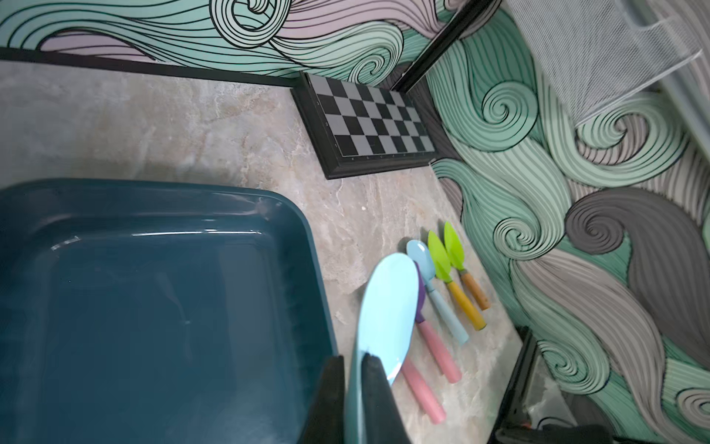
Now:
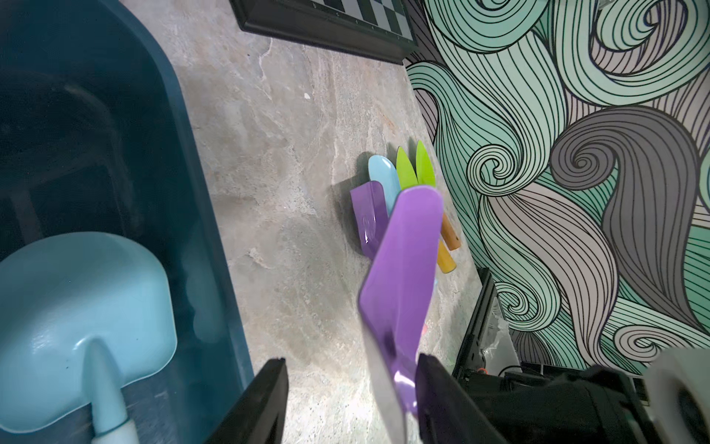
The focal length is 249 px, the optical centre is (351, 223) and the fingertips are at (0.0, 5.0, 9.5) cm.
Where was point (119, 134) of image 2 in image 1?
[276, 248]
